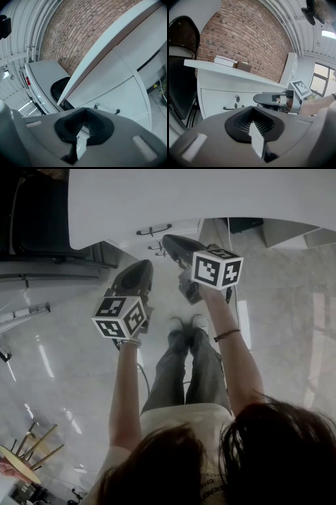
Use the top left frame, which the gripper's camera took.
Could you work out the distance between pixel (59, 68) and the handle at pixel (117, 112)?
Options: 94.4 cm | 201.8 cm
94.4 cm
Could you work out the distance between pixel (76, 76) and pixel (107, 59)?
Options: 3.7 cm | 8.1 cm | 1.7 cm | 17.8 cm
8.1 cm
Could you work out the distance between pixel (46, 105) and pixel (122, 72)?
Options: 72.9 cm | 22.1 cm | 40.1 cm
72.9 cm
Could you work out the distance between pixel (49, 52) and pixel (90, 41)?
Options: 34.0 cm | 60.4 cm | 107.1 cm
107.1 cm
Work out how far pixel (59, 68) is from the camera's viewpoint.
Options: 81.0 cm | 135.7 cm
81.0 cm
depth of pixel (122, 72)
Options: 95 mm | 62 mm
95 mm
